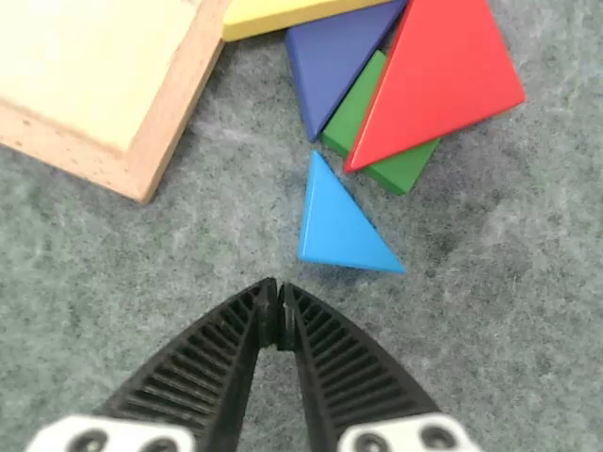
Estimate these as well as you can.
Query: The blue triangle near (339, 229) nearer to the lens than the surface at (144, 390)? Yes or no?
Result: No.
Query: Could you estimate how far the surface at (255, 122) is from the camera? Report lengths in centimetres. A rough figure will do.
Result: 14 centimetres.
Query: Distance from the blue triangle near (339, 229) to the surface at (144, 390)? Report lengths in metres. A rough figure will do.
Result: 0.07 metres.
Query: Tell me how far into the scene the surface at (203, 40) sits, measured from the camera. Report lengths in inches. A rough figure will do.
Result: 5 inches.
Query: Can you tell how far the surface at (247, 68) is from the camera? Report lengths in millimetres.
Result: 144 millimetres.
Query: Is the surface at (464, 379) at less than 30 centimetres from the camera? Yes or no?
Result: Yes.
